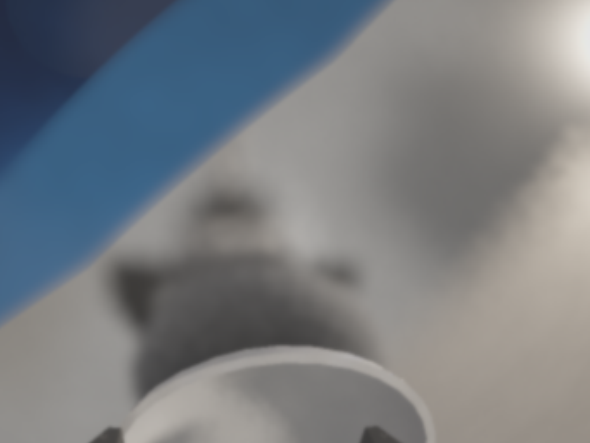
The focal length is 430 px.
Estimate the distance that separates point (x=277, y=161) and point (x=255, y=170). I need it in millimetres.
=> About 6 mm, straight-line.
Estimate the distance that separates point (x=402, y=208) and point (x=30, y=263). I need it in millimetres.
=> About 121 mm, straight-line.
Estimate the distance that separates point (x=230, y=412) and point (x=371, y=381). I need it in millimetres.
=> About 49 mm, straight-line.
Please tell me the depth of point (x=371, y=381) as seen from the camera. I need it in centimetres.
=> Estimated at 12.5 cm.
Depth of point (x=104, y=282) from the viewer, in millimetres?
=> Point (x=104, y=282) sits about 115 mm away.
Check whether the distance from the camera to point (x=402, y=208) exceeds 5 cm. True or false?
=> True
